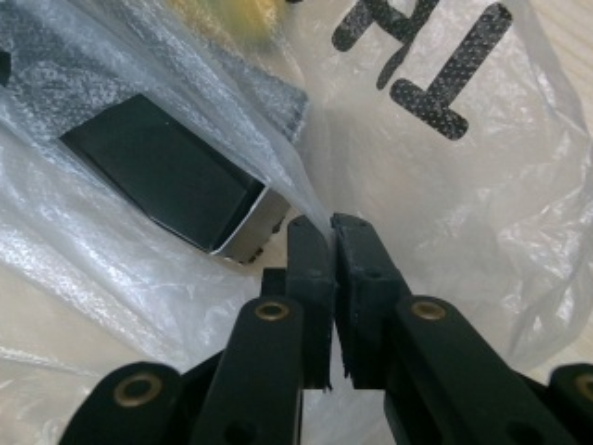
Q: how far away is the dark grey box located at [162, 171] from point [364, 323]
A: about 3.0 in
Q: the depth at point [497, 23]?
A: about 6.5 in
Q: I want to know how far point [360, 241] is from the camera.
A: about 3.6 in
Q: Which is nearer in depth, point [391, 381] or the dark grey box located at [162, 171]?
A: point [391, 381]
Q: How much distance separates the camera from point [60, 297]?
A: about 5.8 in
